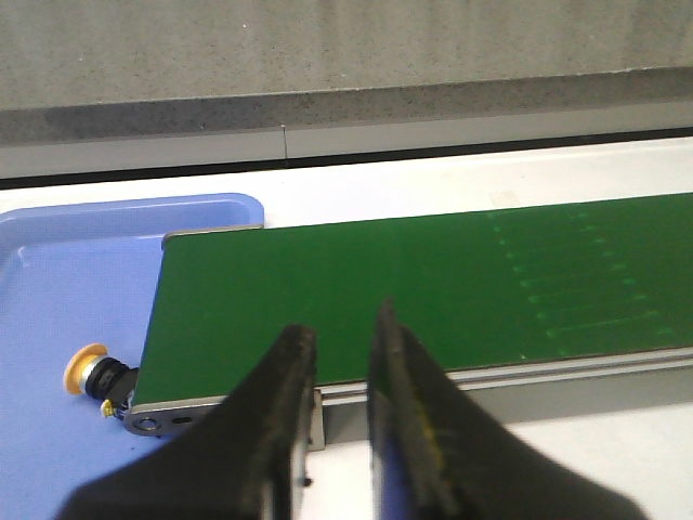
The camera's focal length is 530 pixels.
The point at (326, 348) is 64 mm above the table.
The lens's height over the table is 345 mm.
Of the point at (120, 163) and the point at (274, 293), the point at (274, 293) is higher.
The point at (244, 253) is 66 mm above the table.
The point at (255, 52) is 95 mm above the table.
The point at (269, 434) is 278 mm above the table.
